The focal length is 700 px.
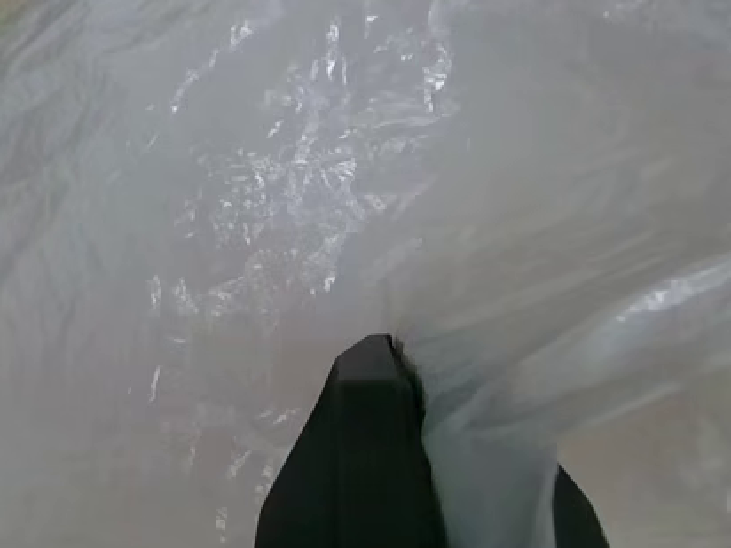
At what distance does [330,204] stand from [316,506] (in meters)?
0.068

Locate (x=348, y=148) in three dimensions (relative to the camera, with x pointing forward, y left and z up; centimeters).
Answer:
(12.8, 0.3, 2.3)

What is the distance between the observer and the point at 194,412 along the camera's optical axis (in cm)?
11.6

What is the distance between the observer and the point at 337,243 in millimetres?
120

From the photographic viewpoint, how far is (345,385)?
0.251 feet

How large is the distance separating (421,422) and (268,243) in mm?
57

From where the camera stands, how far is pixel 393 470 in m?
0.066

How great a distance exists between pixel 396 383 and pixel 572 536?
2.4 centimetres

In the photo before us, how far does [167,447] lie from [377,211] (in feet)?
0.176

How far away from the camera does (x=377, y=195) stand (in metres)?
0.123

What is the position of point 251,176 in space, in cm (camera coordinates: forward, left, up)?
(12.8, 2.1, 1.8)

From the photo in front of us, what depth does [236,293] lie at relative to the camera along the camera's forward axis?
0.120 m

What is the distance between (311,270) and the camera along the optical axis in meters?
0.119

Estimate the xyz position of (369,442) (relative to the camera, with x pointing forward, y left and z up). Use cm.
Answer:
(6.9, 0.0, -1.7)

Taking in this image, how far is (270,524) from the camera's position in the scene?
65 mm

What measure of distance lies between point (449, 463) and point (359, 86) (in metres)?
0.083

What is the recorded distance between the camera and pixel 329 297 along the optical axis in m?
0.117
